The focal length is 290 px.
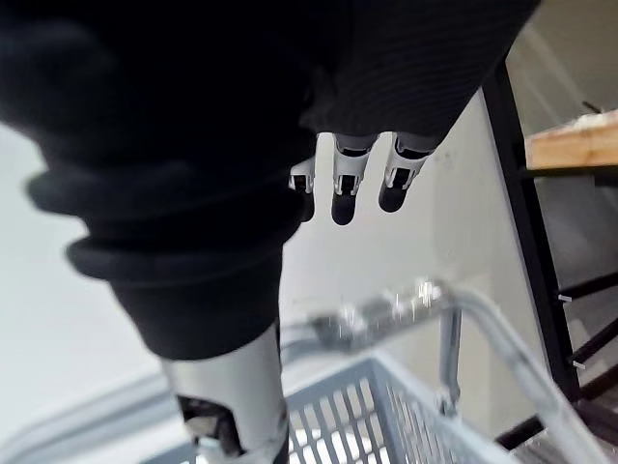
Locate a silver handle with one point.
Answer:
[386,309]

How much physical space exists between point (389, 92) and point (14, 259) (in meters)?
0.60

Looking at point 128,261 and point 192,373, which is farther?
point 192,373

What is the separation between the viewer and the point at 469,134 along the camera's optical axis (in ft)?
2.19

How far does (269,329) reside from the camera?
91mm

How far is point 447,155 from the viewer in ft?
2.15

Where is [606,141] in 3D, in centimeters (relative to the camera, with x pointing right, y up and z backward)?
(55.9, 18.6, -52.0)

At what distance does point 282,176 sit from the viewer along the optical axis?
6.6 cm

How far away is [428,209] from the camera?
0.65m

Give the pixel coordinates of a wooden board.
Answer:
(579, 144)

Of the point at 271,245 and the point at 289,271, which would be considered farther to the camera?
the point at 289,271

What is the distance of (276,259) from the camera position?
0.08m

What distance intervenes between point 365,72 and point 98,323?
1.874 feet

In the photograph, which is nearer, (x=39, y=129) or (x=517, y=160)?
(x=39, y=129)

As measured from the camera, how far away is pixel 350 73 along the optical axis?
0.07 meters

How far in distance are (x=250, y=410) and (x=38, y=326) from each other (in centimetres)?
55.4

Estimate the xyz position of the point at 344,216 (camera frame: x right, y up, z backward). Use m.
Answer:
(0.029, 0.019, -0.199)

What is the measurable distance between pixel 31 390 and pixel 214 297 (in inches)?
24.40

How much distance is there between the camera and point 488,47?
0.06 meters
